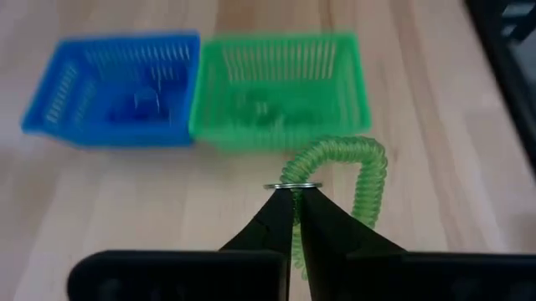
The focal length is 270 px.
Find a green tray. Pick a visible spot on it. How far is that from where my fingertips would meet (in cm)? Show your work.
Where the fingertips would meet: pixel (295, 200), depth ≈ 11.0 cm
Green tray: pixel (280, 97), depth ≈ 30.0 cm
Ahead = object depth - fingertip depth = 30.0 - 11.0 = 19.0 cm
Right of the fingertips ≈ 0.1 cm
Down from the fingertips ≈ -8.1 cm
Distance = √(ahead² + right² + down²) = √(19.0² + 0.1² + (-8.1)²) = 20.7 cm
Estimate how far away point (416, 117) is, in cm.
28.4
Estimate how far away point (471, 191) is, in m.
0.249
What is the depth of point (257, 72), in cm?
30.0
